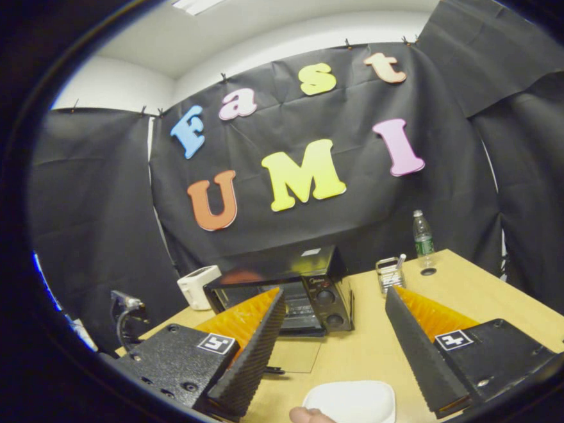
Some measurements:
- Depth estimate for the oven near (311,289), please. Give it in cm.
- 38.7 cm.
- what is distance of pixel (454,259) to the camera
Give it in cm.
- 49.6 cm.
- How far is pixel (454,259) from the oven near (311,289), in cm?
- 52.6 cm.
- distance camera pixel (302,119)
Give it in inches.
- 36.9 in.
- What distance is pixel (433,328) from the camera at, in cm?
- 6.6 cm.
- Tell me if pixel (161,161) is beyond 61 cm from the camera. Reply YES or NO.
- YES.
